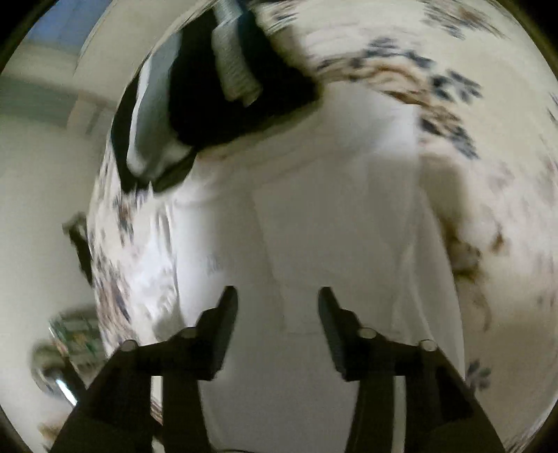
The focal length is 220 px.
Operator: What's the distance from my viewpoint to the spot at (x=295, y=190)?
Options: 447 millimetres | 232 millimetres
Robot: 232 millimetres
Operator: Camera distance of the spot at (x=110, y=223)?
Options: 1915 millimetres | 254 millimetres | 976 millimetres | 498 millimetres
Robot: 498 millimetres
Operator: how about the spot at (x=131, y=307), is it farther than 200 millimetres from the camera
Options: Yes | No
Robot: Yes
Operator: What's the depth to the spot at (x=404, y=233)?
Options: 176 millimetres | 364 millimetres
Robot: 176 millimetres
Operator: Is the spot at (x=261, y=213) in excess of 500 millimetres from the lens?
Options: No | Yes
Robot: No
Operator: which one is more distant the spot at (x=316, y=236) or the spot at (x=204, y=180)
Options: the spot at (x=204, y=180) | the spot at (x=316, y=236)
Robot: the spot at (x=204, y=180)
